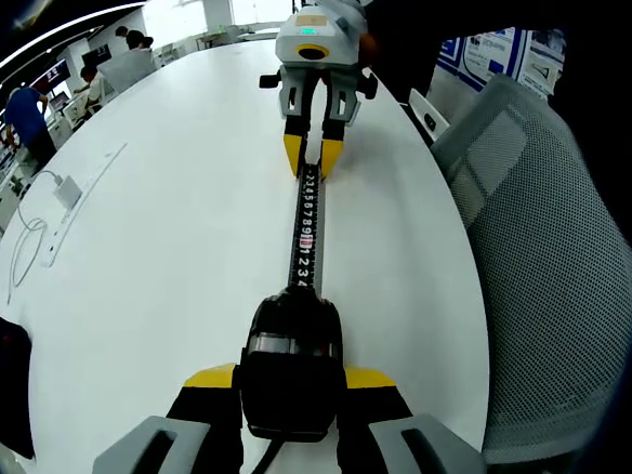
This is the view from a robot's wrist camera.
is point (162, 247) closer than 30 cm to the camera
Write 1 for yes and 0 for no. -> 1
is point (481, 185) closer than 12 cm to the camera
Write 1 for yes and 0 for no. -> 0
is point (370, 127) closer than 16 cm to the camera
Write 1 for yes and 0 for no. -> 0
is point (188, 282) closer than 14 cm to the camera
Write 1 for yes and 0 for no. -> 0
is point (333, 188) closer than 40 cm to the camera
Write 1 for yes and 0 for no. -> 1
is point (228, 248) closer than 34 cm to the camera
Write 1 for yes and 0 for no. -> 1
